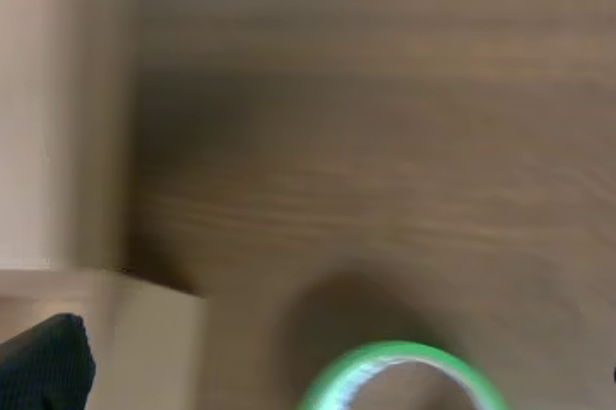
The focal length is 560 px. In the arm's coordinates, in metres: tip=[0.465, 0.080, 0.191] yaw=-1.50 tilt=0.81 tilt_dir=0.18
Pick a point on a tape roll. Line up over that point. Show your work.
Tape roll: at (332, 407)
Spot straight below the gripper: (402, 354)
Gap right in the picture: about -0.035 m
Gap up in the picture: about -0.026 m
Picture right, in the arm's axes = (cos(yaw), sin(yaw)) = (cos(-1.50), sin(-1.50)) = (0.071, -0.997)
Picture up, in the arm's axes = (-sin(yaw), cos(yaw)) = (0.997, 0.071)
Move = gap right * picture right + gap up * picture up = -0.035 * (0.071, -0.997) + (-0.026) * (0.997, 0.071) = (-0.028, 0.033) m
Goal = tip + move = (0.465, 0.080) + (-0.028, 0.033) = (0.437, 0.113) m
Length of the move = sqrt((-0.028)^2 + 0.033^2) = 0.043 m
Lined up to begin with (within 0.02 m)? 0.043 >= 0.02, so no
